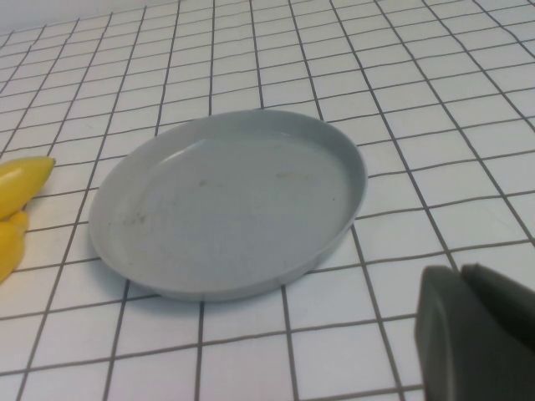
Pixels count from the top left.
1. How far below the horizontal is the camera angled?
roughly 40°
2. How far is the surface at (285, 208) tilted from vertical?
roughly 89°
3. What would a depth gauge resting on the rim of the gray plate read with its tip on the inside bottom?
roughly 1.5 cm
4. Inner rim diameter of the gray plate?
roughly 18.3 cm
